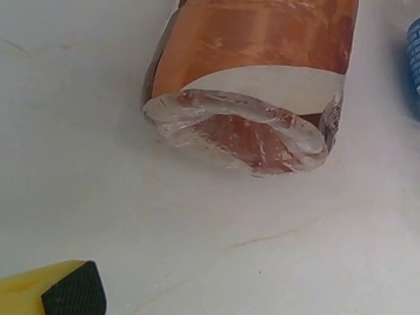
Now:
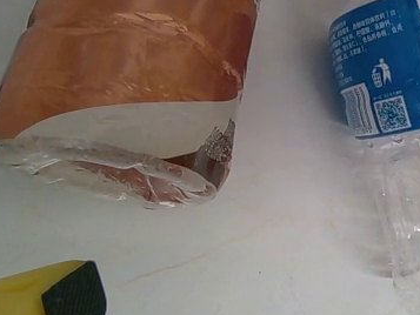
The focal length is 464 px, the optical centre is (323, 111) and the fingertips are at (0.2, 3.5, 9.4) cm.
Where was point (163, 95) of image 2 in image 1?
[296, 61]
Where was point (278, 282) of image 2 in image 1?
[357, 263]
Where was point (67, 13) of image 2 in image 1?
out of view
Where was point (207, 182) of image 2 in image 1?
[324, 145]
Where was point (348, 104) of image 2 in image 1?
out of view
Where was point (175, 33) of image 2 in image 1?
[305, 11]
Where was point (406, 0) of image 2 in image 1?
out of view
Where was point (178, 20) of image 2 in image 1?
[306, 0]
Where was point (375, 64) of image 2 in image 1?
out of view
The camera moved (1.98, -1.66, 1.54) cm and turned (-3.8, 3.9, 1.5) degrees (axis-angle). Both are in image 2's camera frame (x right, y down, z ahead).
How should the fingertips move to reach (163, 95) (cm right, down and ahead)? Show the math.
Match in image 1: (296, 61)
Lens distortion: small
With the camera's turn undone = (296, 61) rotated by (3.8, -3.9, -1.5) degrees = (262, 30)
Shift in x = 262 - 163 = 99 px
Pixels from centre = 262 - 323 = -61 px
Depth = (focal length * move right - pixels from centre * move ahead) / shift = (464 * 1.98 - (-61) * 1.54) / 99 = (918.72 - (-93.94)) / 99 = 1012.66 / 99 = 10.2 cm
Right of the camera = (x - centre x) * depth / focal length = (163 - 323) * 10.2 / 464 = -3.5 cm
Down from the camera = (y - centre y) * depth / focal length = (95 - 111) * 10.2 / 464 = -0.4 cm
From the fingertips = (right, down, depth) - fingertips = (-3.5, -0.4, 10.2) - (0.2, 3.5, 9.4) = (-3.7, -3.9, 0.8) cm
Between the fingers? no
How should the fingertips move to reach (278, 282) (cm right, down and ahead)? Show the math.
Match in image 1: (357, 263)
Lens distortion: small
With the camera's turn undone = (357, 263) rotated by (3.8, -3.9, -1.5) degrees = (328, 229)
Shift in y = 229 - 282 = -53 px
Pixels from centre = 229 - 111 = 118 px
Depth = (focal length * move down - pixels from centre * move ahead) / shift = (464 * (-1.66) - 118 * 1.54) / (-53) = (-770.24 - 181.72) / (-53) = -951.96 / (-53) = 18.0 cm
Right of the camera = (x - centre x) * depth / focal length = (278 - 323) * 18.0 / 464 = -1.7 cm
Down from the camera = (y - centre y) * depth / focal length = (282 - 111) * 18.0 / 464 = 6.6 cm
From the fingertips = (right, down, depth) - fingertips = (-1.7, 6.6, 18.0) - (0.2, 3.5, 9.4) = (-1.9, 3.1, 8.6) cm
Between the fingers? no
